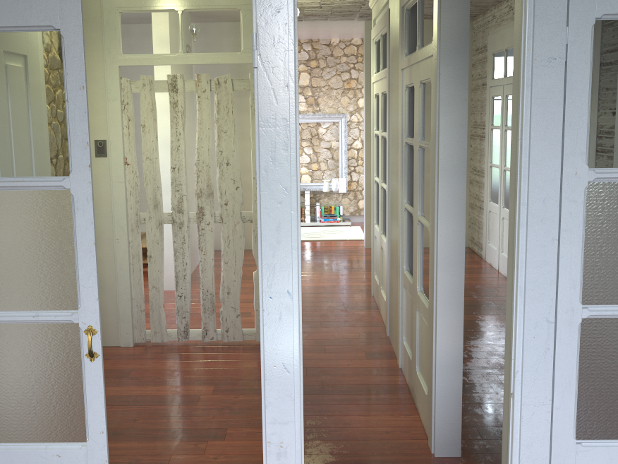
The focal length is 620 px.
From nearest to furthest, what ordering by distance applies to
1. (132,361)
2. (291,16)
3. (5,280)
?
(291,16) → (5,280) → (132,361)

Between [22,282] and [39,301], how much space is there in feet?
0.26

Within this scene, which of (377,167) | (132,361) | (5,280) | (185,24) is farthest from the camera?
(185,24)

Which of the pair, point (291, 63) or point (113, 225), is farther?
point (113, 225)

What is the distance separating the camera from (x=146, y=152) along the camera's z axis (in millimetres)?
4727

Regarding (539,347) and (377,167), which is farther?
(377,167)

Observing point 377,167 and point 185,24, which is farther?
point 185,24

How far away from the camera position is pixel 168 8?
14.7 ft

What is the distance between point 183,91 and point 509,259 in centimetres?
324

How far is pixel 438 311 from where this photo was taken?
323cm

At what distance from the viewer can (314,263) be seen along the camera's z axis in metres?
7.67

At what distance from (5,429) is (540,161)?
6.29 ft

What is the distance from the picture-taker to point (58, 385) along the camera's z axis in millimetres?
2045

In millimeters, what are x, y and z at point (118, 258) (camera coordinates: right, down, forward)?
(-1482, 208, 4828)

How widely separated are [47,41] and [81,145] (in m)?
0.33

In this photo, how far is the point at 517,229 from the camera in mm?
1968

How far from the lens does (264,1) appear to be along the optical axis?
180 cm

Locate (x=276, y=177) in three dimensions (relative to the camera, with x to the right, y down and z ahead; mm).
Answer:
(-98, -166, 1898)

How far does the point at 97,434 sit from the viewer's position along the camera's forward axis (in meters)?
2.06

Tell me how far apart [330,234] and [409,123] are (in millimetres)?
5403

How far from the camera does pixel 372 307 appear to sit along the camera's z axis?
591 cm

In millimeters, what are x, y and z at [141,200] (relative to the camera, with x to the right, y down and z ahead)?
(-2258, -428, 8345)

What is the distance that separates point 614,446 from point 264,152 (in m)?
1.47
